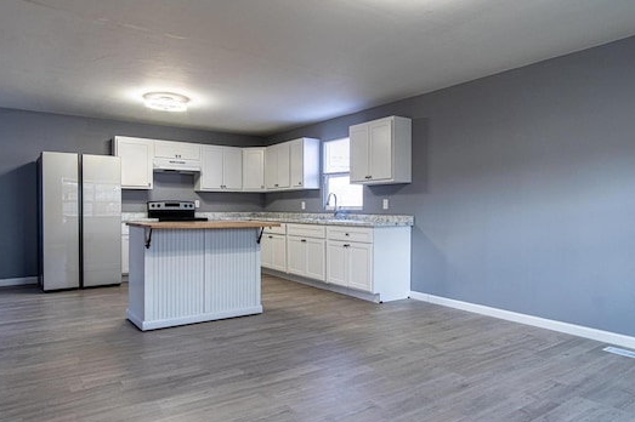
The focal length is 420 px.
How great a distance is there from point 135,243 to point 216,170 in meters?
3.52

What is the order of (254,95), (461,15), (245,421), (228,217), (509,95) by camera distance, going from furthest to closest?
(228,217) > (254,95) > (509,95) > (461,15) > (245,421)

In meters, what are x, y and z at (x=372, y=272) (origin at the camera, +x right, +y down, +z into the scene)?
(0.63, 0.71, 4.88)

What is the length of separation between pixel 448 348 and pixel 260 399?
1.65 metres

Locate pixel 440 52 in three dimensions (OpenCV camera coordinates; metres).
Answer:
(1.07, -1.39, 3.83)

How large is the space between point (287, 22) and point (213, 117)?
3502 mm

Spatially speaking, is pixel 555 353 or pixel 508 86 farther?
pixel 508 86

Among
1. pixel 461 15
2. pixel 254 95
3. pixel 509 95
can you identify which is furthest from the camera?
pixel 254 95

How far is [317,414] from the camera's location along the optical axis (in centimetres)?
222

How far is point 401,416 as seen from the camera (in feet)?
7.27

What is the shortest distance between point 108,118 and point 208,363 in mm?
4899

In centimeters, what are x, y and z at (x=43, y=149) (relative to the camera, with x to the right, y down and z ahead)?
(-399, -89, 597)

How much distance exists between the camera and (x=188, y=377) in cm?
267

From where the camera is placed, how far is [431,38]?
3.50m

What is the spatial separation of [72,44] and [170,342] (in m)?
2.61

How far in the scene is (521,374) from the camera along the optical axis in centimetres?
283

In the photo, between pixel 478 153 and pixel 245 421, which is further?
pixel 478 153

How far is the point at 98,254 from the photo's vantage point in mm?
5640

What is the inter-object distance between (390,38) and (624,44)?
73.5 inches

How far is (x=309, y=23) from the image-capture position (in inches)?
125

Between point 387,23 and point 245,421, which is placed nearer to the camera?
point 245,421

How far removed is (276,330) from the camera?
12.3 ft

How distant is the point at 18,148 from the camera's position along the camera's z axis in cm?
580
